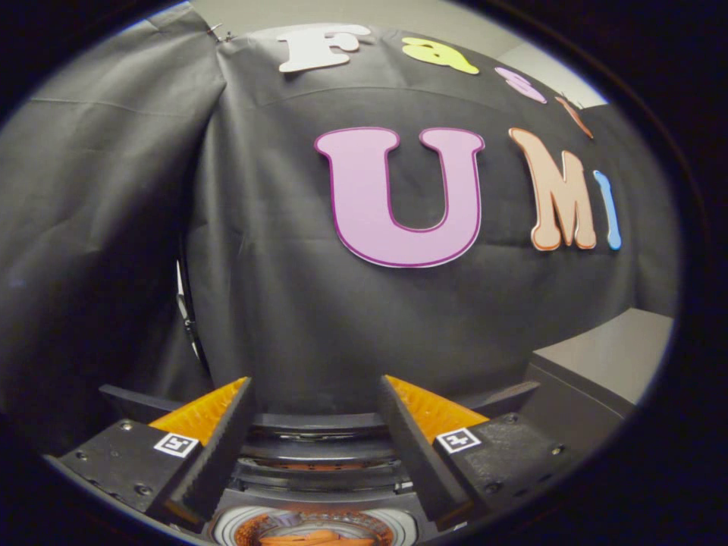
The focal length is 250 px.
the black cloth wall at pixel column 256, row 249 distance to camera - 0.415 meters
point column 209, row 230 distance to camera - 0.317 meters
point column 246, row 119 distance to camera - 0.386 meters
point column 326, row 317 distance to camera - 0.440 meters
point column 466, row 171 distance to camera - 0.392 meters
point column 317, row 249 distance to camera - 0.432 meters
